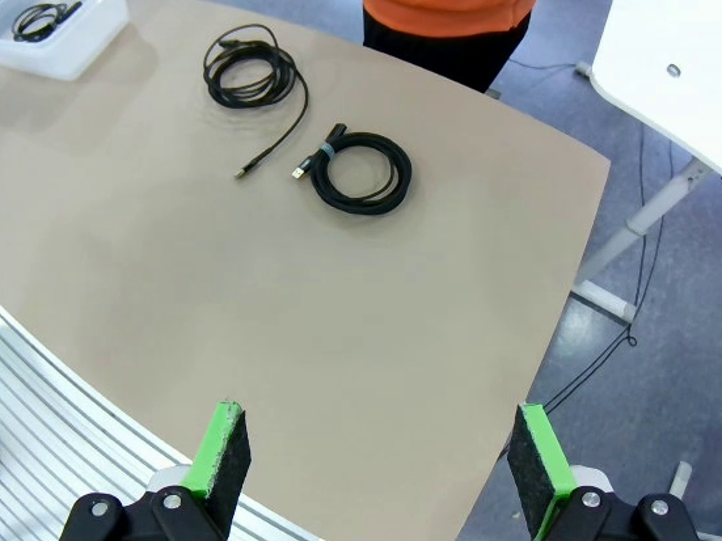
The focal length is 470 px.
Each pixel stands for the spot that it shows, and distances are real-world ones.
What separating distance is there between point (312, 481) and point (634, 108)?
0.726 m

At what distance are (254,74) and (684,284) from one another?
1.578 m

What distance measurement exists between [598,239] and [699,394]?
66.6 centimetres

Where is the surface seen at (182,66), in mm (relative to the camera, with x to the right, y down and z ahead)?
(-277, -322, 665)

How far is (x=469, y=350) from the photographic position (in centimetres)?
51.2

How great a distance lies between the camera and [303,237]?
56.0 centimetres

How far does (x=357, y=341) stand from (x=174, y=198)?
0.299 metres

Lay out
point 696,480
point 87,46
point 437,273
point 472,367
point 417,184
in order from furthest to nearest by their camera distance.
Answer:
point 696,480
point 87,46
point 417,184
point 437,273
point 472,367

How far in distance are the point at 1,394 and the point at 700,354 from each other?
1.956 m

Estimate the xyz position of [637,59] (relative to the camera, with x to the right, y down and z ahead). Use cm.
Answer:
(48.9, -38.2, 69.3)

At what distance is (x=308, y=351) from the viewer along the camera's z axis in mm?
513

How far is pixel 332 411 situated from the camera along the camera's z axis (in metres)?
0.490

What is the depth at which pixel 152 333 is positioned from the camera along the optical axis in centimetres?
52.1

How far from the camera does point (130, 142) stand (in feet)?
2.021

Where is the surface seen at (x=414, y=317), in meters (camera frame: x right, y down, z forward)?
(0.060, 0.052, 0.526)

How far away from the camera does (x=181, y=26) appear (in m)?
0.700

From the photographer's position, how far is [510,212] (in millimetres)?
570

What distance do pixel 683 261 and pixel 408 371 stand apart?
4.921 ft

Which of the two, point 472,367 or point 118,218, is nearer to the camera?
point 472,367

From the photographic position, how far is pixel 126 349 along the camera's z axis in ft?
1.689

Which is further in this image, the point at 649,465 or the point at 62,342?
the point at 649,465

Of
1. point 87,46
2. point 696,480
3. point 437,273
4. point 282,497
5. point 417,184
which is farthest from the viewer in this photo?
point 696,480

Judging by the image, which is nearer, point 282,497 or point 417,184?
point 282,497
